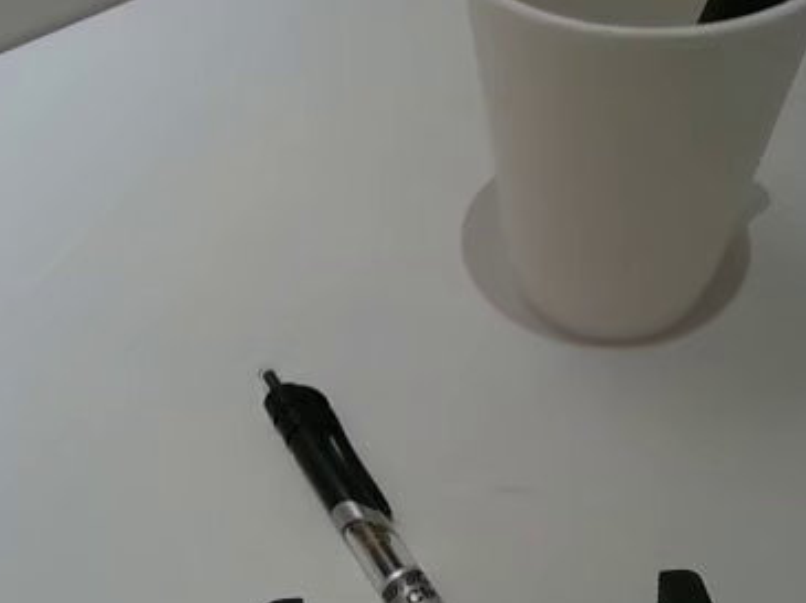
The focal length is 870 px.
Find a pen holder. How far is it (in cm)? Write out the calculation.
Location: (652, 135)
Edge pixels: (469, 12), (769, 136)
Apparent size = sqrt((769 - 469)^2 + (136 - 12)^2) = 325 px
Real size: about 8.0 cm
Depth = focal length * real size / apparent size = 870 * 8.0 / 325 = 21.4 cm
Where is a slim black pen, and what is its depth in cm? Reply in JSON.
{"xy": [400, 577], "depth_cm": 21.8}
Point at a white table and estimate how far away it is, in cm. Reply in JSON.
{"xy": [3, 358], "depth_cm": 27.2}
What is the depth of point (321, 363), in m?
0.273
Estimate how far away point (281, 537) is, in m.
0.237
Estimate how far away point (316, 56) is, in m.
0.375
